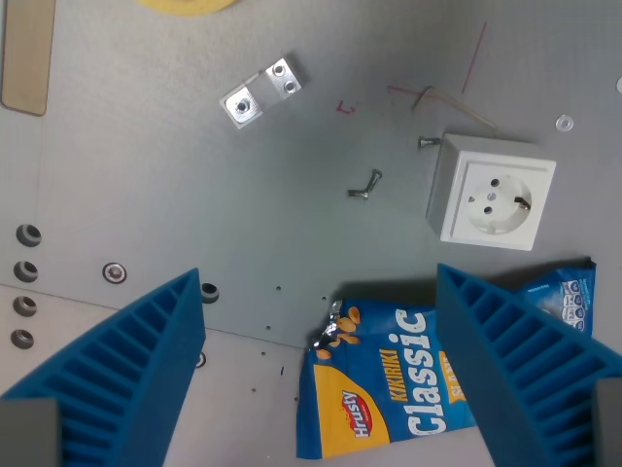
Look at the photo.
Estimate how far from the lens the snack bag at (418,384) is. A rough figure will do. 18 inches
Estimate how far from the lens the socket at (491,190) is. A rough figure will do. 15 inches
Estimate how far from the lens the desk at (146,156) is. A rough figure will do. 16 inches
Estimate how far from the lens the point at (240,267) is. A rough figure will do. 18 inches
Estimate how far from the lens the point at (328,220) is. A rough figure will do. 17 inches
Estimate how far from the lens the point at (200,125) is. A rough figure will do. 16 inches
